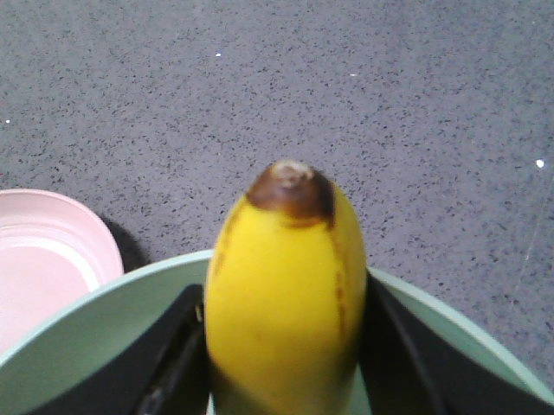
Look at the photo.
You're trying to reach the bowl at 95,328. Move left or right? The answer is left.
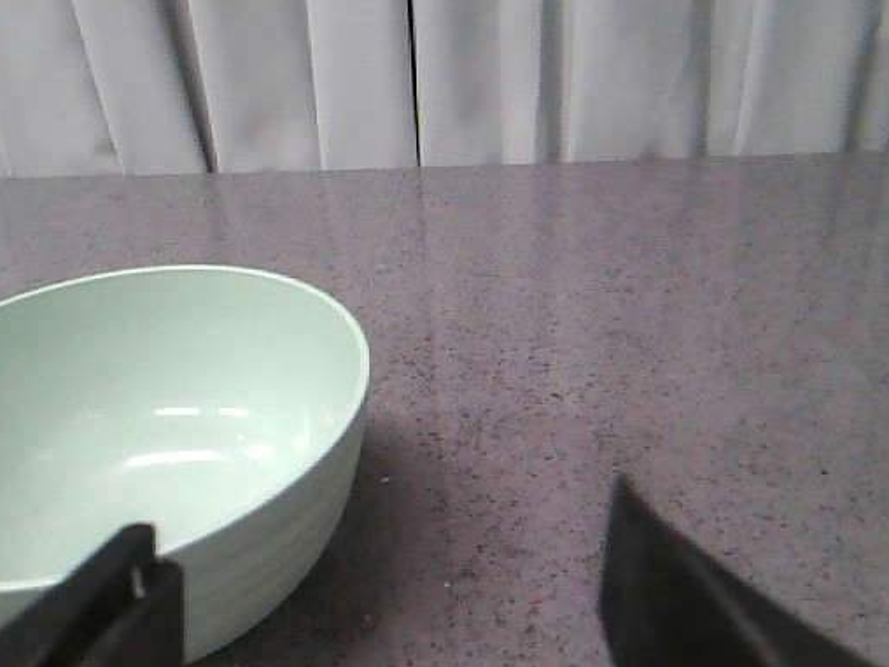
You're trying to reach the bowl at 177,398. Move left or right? The answer is left.
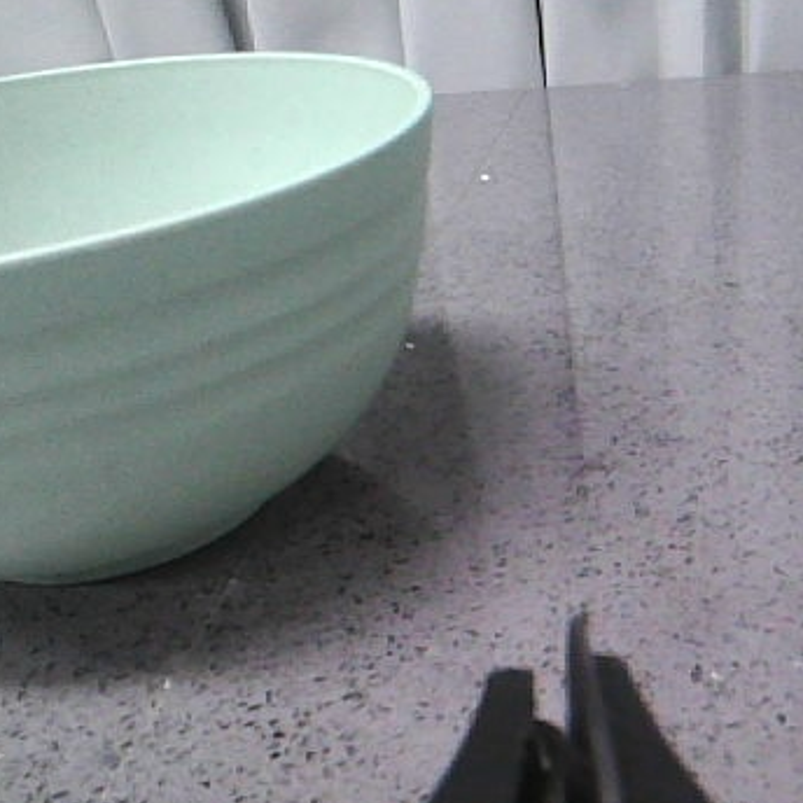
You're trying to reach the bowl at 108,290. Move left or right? The answer is left.
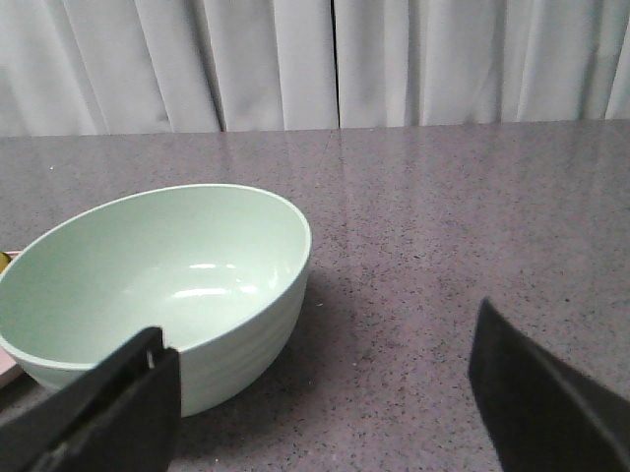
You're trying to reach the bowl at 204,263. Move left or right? The answer is left.
